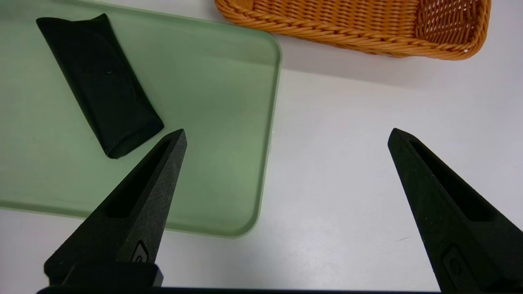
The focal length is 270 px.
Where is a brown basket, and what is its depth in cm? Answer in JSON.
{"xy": [434, 29], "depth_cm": 33.6}
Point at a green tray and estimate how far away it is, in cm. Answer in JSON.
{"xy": [204, 62], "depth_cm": 35.2}
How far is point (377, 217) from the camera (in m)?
0.355
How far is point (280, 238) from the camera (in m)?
0.345
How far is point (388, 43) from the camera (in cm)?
27.9
